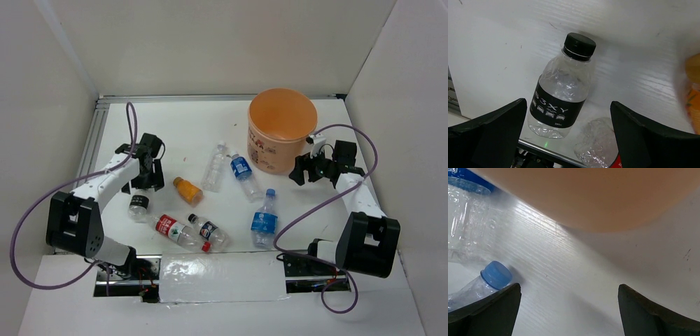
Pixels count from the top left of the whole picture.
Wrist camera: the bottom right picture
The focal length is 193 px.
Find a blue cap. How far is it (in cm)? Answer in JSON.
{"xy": [495, 273], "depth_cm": 22.1}
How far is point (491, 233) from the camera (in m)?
0.26
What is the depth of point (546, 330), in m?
0.25
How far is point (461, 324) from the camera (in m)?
0.07
